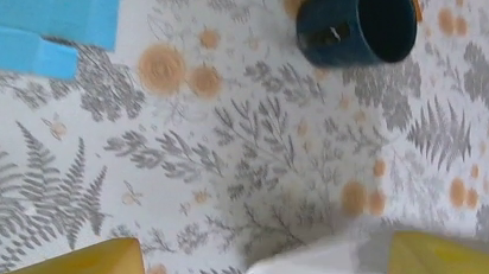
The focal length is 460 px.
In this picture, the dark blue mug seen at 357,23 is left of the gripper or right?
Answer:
Right.
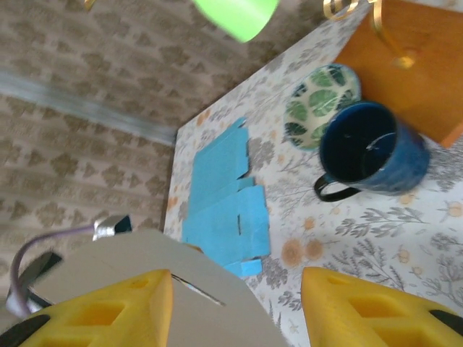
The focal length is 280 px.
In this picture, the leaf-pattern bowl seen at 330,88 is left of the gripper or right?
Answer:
Right.
